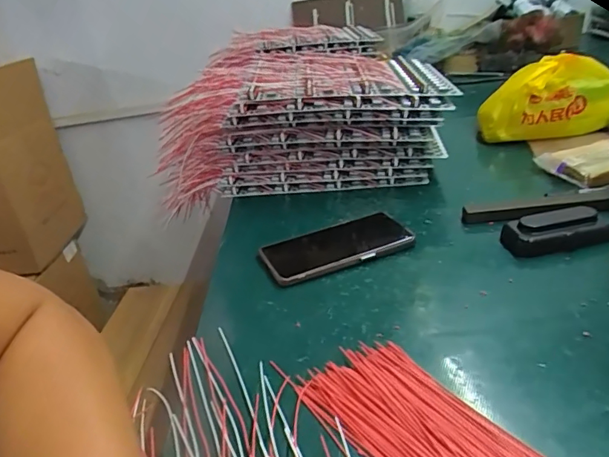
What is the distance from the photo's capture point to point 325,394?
35.8cm

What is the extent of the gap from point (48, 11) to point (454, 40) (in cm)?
105.2

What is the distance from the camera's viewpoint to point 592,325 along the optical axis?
0.398m

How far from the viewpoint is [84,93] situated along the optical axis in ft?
4.454

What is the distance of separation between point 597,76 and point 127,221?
55.54 inches

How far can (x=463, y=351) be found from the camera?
392 mm

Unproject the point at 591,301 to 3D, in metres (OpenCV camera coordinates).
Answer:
(0.251, 0.063, 0.424)

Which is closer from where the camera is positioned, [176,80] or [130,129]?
[176,80]

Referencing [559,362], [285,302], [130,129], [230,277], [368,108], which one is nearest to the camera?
[559,362]

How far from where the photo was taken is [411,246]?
530 mm

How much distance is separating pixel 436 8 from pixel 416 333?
0.967m

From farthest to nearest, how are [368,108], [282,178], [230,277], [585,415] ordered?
[282,178] → [368,108] → [230,277] → [585,415]

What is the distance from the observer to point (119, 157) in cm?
147.3

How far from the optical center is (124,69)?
129.4 centimetres

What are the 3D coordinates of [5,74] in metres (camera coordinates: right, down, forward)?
(-0.720, -0.372, 1.154)

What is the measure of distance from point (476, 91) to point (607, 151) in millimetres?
428

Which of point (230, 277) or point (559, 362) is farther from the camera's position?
point (230, 277)

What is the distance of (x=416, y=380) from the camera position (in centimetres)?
35.9

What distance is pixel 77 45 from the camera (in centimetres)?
129.2

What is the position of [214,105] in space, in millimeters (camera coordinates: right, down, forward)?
(-121, -167, 650)

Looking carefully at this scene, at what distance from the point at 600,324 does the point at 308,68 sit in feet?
1.696

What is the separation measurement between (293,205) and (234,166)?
0.334 feet

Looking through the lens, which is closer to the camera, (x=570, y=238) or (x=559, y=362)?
(x=559, y=362)
